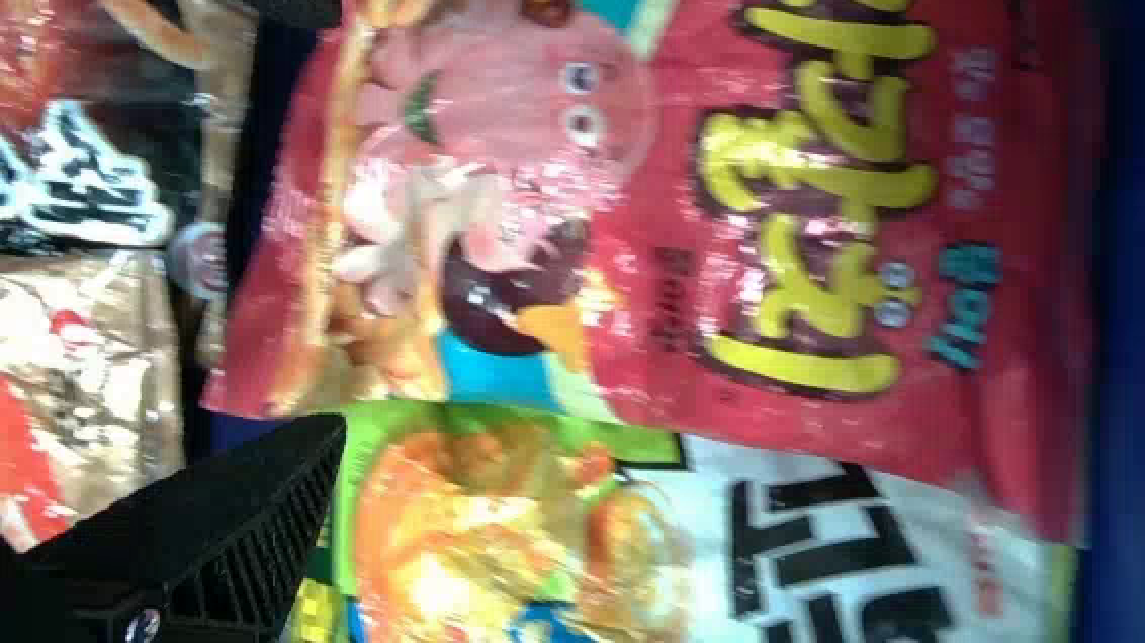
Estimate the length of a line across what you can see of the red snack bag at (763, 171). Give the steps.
Real size ≈ 22.1 cm
Edge pixels: (300, 102), (1083, 219)
Apparent size = sqrt((1083 - 300)^2 + (219 - 102)^2) = 792 px
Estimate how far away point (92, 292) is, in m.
0.25
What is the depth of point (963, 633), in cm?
20.6
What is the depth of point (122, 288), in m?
0.25
